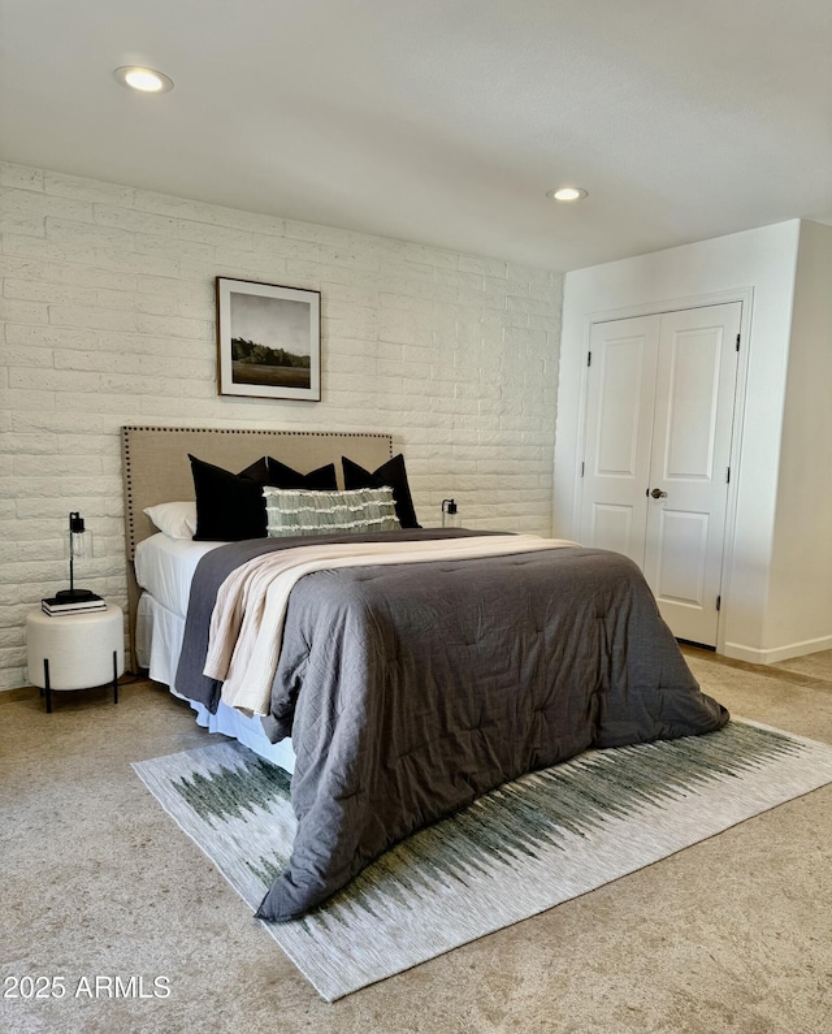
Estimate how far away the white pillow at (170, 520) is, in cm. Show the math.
Edges: (143, 511), (196, 511)
Real size ≈ 25.3 cm
Size in pixels = 196 − 143 = 53 px
Focal length ≈ 730 px
Distance from the camera = focal length × real size / size in pixels = 730 × 25.3 / 53 = 348.5 cm
